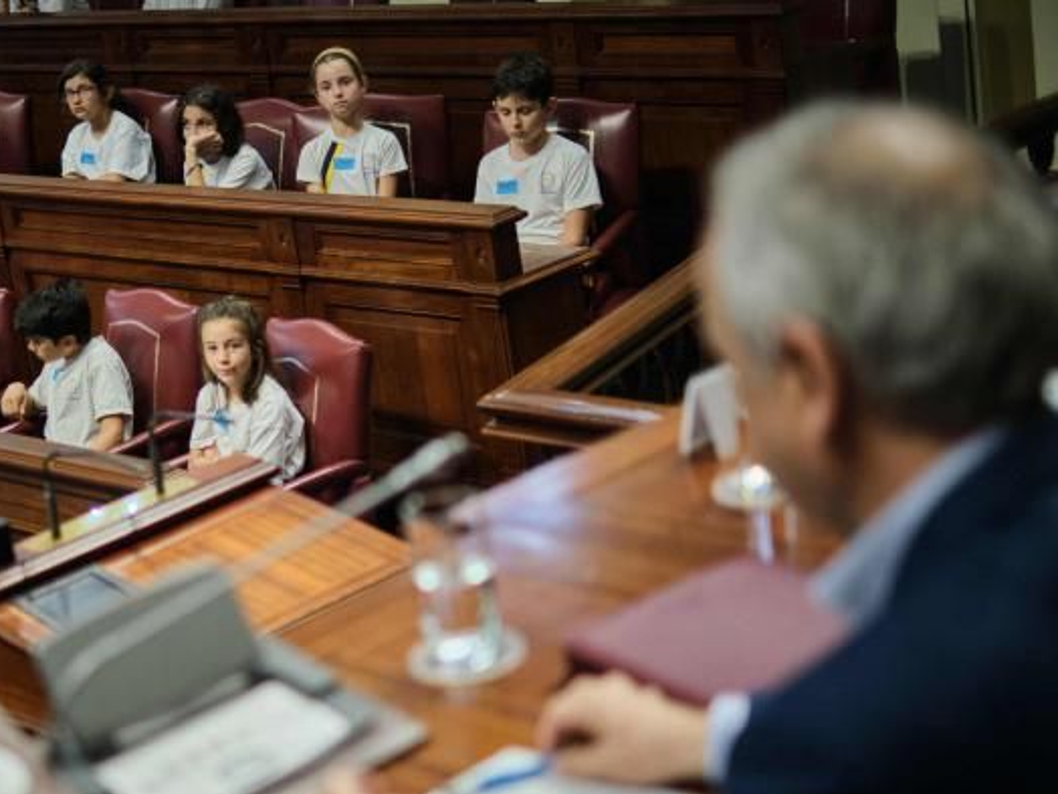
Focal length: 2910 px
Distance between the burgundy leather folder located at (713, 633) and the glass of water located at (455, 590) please 31.5 cm
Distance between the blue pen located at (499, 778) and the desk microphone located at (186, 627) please 25.6 cm
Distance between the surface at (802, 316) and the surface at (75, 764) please 71.7 cm
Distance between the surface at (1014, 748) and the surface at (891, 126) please 36.1 cm
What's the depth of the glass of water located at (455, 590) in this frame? 240.2 cm
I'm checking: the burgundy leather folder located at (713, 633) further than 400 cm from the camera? nope
